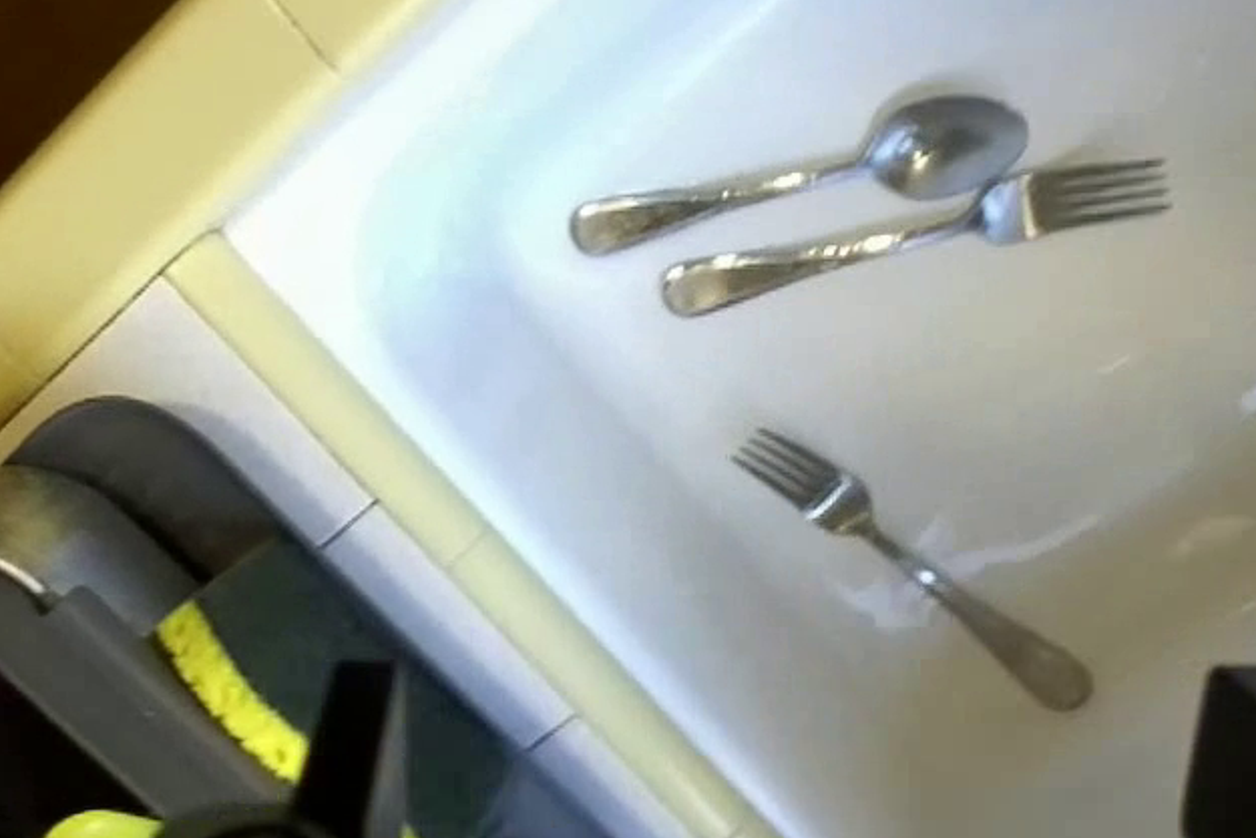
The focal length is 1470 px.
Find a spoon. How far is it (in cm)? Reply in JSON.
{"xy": [945, 141], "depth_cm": 61.2}
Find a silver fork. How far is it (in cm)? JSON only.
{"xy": [828, 493], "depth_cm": 68.2}
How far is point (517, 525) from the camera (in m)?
0.547
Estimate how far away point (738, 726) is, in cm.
58.0
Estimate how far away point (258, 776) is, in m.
0.433
